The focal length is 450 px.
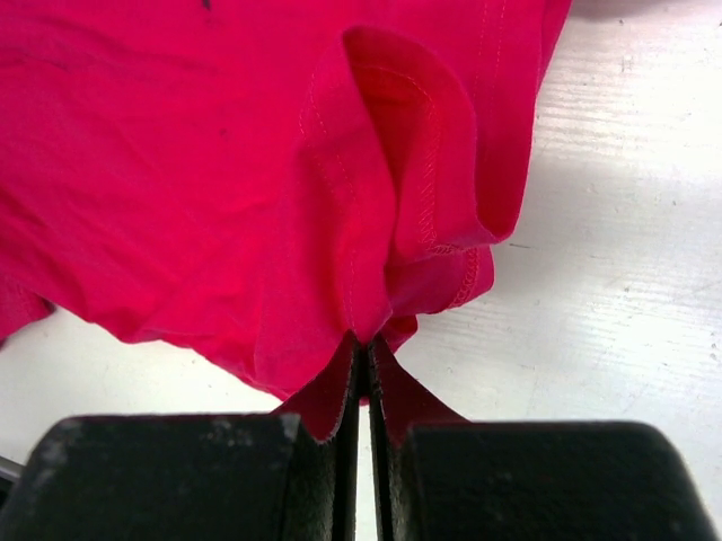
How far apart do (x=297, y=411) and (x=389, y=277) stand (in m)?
0.072

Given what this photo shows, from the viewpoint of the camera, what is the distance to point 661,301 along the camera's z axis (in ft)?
0.658

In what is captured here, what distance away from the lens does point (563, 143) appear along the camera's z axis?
199 millimetres

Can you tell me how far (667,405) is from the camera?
0.210 metres

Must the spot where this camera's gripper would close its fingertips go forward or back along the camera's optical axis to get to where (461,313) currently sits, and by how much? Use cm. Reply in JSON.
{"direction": "forward", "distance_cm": 8.5}

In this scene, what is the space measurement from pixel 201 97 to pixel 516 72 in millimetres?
174

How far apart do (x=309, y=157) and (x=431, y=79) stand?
0.046m

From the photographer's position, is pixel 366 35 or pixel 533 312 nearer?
pixel 366 35

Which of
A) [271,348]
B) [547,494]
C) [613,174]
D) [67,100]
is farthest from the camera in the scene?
[67,100]

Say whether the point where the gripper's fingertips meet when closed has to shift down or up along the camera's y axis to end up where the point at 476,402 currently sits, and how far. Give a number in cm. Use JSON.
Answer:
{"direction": "down", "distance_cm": 5.1}

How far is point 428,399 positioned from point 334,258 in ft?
0.242

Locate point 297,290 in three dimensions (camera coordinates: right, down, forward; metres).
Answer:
(-0.025, 0.004, 0.154)

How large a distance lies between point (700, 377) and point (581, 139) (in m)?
0.123

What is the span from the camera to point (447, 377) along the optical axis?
246 mm

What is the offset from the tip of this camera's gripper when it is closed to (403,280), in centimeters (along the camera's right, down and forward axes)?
(1.3, -1.7, 0.0)

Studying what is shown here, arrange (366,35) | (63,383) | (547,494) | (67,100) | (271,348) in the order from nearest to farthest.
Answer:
(547,494) → (366,35) → (271,348) → (67,100) → (63,383)

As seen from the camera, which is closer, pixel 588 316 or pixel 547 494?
pixel 547 494

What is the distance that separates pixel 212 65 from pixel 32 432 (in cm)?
36.8

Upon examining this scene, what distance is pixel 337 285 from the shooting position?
0.496 ft

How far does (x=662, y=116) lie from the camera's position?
0.183m

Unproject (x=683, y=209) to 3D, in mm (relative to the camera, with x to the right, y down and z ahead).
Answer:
(135, -30, 189)

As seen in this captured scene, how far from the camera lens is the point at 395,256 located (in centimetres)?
14.4

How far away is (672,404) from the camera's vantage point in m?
0.209

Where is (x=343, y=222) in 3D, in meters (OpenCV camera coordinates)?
(-0.009, -0.018, 0.149)

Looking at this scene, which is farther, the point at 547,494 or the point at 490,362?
the point at 490,362

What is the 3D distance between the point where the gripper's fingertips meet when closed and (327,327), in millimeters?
14

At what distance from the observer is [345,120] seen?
0.138m
